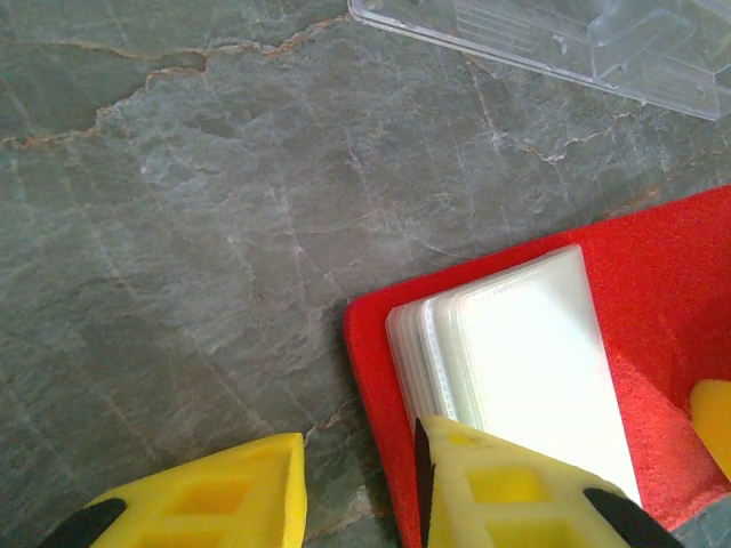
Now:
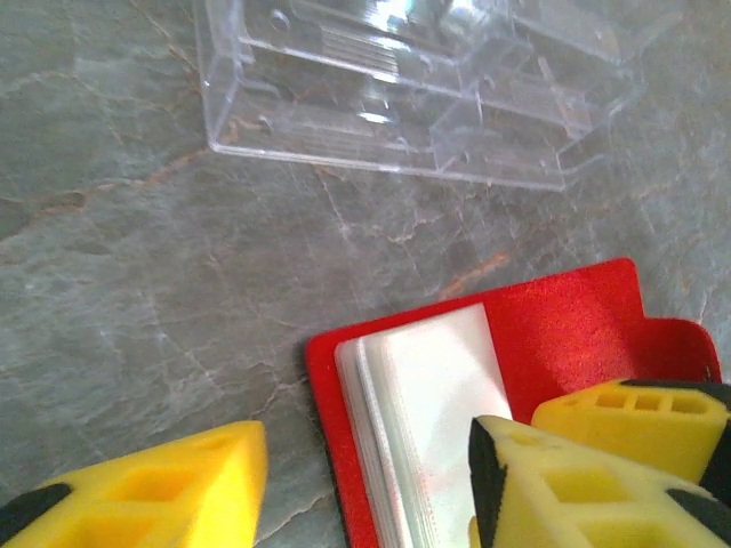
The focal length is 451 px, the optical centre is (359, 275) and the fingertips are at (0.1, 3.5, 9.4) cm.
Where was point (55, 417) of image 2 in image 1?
[179, 341]
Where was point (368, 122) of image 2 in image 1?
[522, 7]
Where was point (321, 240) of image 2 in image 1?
[471, 149]
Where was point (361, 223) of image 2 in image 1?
[513, 133]
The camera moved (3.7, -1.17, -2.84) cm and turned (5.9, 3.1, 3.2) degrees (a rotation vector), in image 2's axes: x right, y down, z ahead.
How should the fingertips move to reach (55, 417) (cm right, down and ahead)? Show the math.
In image 1: (179, 341)
Lens distortion: small
Without the rotation = (179, 341) rotated by (-5.9, -3.1, -3.2) degrees = (151, 403)
Disparity in x = 151 - 55 = 96 px
Pixels from centre = 151 - 359 = -208 px
Depth = (focal length * move right - pixels from centre * move ahead) / disparity = (451 * 3.7 - (-208) * (-2.84)) / 96 = (1668.7 - 590.72) / 96 = 1077.98 / 96 = 11.2 cm
Right of the camera ≈ -7.7 cm
Down from the camera ≈ 3.6 cm
From the fingertips = (right, down, depth) - fingertips = (-7.7, 3.6, 11.2) - (0.1, 3.5, 9.4) = (-7.8, 0.1, 1.8) cm
Is that point where the fingertips would close? no
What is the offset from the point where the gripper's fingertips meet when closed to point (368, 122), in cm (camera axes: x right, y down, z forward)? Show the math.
In image 1: (522, 7)
Lens distortion: small
Without the rotation = (522, 7) rotated by (-5.9, -3.1, -3.2) degrees = (474, 63)
Disparity in x = 474 - 368 = 106 px
Pixels from centre = 474 - 359 = 115 px
Depth = (focal length * move right - pixels from centre * move ahead) / disparity = (451 * 3.7 - 115 * (-2.84)) / 106 = (1668.7 - (-326.6)) / 106 = 1995.3 / 106 = 18.8 cm
Right of the camera = (x - centre x) * depth / focal length = (368 - 359) * 18.8 / 451 = 0.4 cm
Down from the camera = (y - centre y) * depth / focal length = (122 - 275) * 18.8 / 451 = -6.4 cm
From the fingertips = (right, down, depth) - fingertips = (0.4, -6.4, 18.8) - (0.1, 3.5, 9.4) = (0.3, -9.9, 9.4) cm
Is that point where the fingertips would close? no
